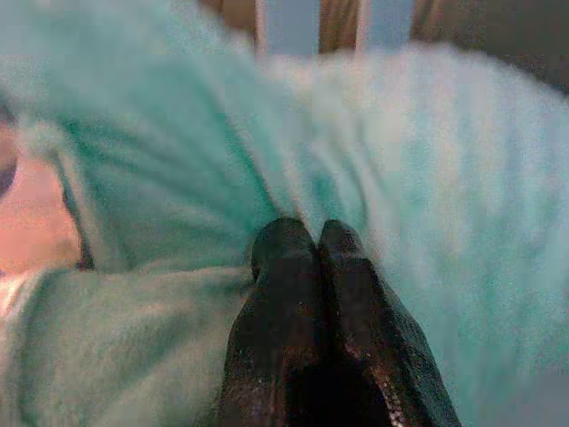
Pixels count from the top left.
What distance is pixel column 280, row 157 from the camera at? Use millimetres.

100

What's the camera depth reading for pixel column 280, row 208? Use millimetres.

99

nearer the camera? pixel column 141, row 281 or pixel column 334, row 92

pixel column 141, row 281

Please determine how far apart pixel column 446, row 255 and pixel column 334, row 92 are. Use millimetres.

64

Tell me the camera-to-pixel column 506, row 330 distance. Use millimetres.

97

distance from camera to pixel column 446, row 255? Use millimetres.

96

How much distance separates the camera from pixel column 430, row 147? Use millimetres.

108

